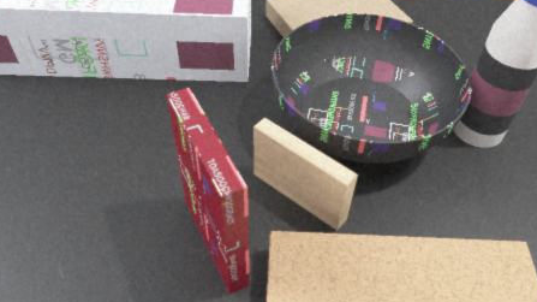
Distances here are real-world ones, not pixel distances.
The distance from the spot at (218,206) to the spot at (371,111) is 21.4cm.
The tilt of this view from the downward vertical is 42°.
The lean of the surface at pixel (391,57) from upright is 34°.
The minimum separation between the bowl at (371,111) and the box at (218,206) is 7.3cm.
